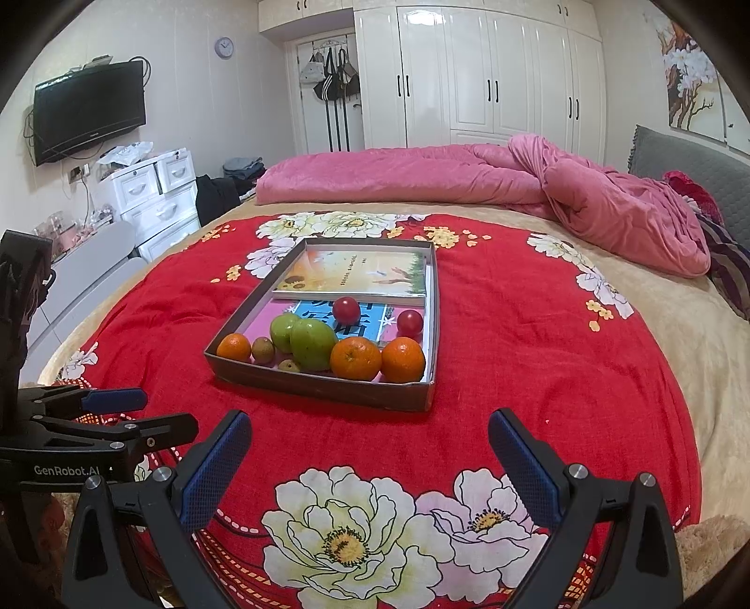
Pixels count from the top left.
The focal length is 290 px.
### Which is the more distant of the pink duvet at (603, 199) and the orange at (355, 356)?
The pink duvet

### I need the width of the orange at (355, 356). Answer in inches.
1.6 in

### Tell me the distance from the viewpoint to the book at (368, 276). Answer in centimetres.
39.9 cm

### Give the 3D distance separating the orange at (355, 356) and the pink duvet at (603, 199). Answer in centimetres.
64.7 cm

